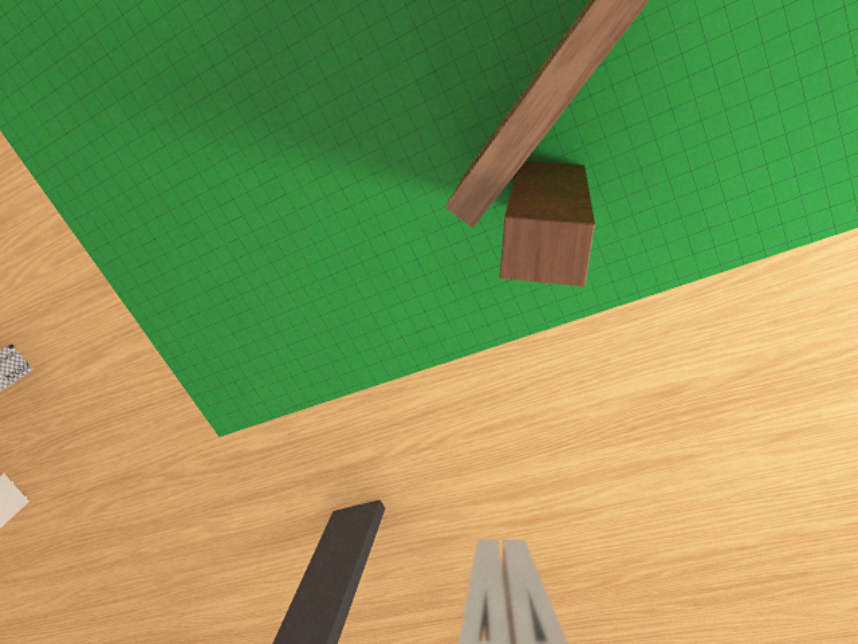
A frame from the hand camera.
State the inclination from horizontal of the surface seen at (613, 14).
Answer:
~0°
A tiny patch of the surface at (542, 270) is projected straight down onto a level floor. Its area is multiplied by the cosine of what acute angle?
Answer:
~0°
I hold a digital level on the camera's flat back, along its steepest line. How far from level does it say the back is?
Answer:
~29°
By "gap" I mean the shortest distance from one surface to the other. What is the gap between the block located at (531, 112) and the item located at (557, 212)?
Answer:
~0.3 inches
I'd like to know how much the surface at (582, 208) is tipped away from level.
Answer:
~90°
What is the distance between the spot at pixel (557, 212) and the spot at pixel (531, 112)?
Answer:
~2.7 inches
